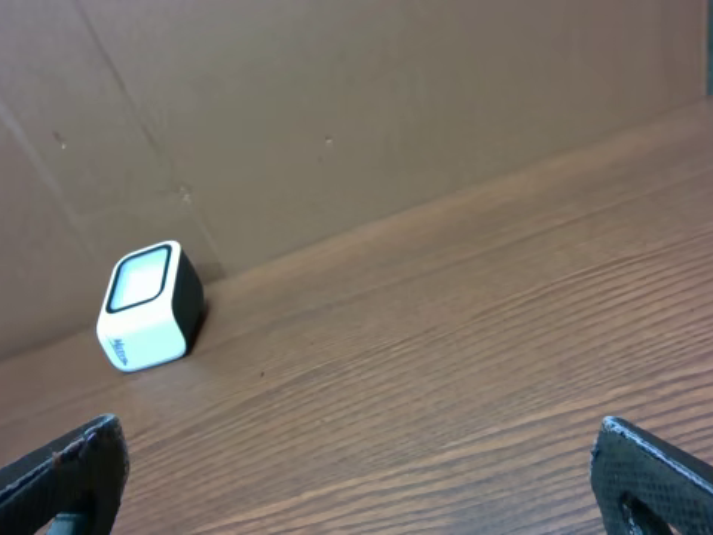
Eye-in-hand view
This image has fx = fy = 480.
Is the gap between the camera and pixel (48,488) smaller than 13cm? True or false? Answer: True
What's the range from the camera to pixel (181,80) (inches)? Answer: About 21.5in
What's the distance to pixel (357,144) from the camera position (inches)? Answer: About 23.5in
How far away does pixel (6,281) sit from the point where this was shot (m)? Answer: About 0.635m
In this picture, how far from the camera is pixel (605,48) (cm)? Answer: About 57.1cm
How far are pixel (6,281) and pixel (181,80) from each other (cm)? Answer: About 36.3cm
